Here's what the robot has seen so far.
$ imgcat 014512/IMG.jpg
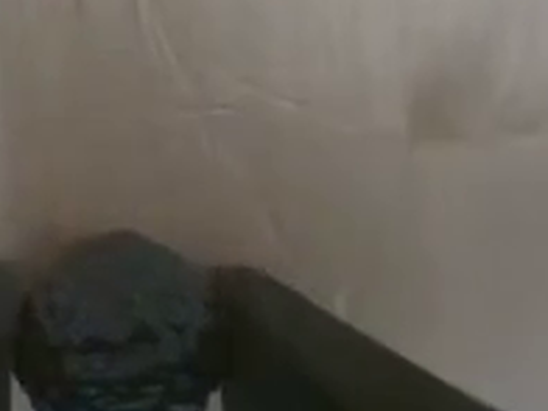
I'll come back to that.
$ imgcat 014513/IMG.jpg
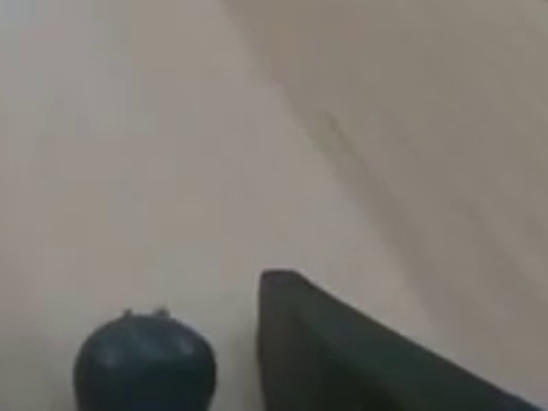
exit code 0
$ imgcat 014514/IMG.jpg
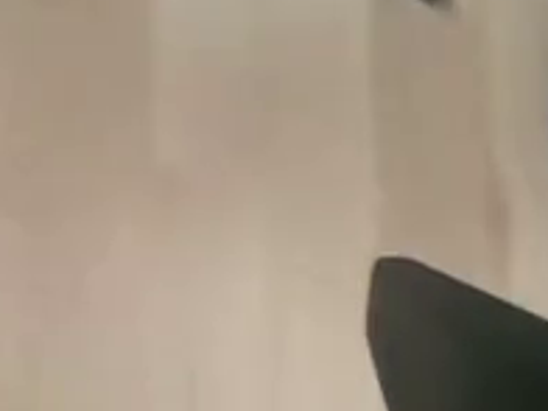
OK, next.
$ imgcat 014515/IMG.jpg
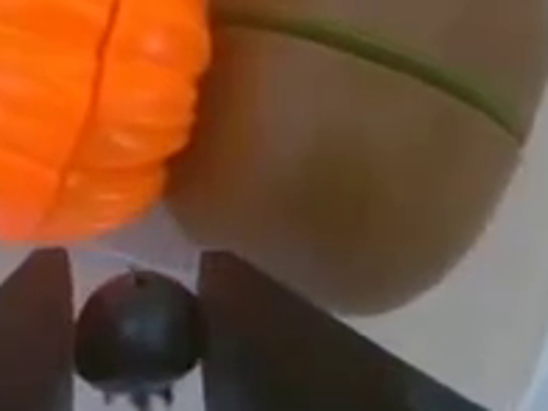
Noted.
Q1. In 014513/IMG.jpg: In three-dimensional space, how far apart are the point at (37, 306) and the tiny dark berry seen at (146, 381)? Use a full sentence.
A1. The distance from the point at (37, 306) to the tiny dark berry seen at (146, 381) is 18 mm.

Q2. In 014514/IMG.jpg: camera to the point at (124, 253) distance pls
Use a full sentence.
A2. The estimated depth of the point at (124, 253) from the camera is 367 mm.

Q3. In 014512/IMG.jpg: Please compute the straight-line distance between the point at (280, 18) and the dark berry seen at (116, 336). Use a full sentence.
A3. From the point at (280, 18) to the dark berry seen at (116, 336) it is 37 mm.

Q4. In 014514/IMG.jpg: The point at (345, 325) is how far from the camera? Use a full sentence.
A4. The point at (345, 325) appears at a camera distance of 383 mm.

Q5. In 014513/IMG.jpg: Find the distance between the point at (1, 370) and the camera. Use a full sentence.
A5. The z-distance from the camera to the point at (1, 370) is 94 mm.

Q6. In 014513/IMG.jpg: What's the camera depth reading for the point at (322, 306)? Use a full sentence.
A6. Relative to the camera, the point at (322, 306) sits at a depth of 99 mm.

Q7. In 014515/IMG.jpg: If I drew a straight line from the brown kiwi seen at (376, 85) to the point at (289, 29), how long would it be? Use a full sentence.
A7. As the crow flies, the brown kiwi seen at (376, 85) to the point at (289, 29) is 14 mm.

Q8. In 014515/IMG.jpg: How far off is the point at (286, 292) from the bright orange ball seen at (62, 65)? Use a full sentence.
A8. The 3D distance between the bright orange ball seen at (62, 65) and the point at (286, 292) comes to 46 mm.

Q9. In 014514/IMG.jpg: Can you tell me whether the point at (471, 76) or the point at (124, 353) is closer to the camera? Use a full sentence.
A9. Of the point at (471, 76) and the point at (124, 353), the lower depth value goes to the point at (124, 353).

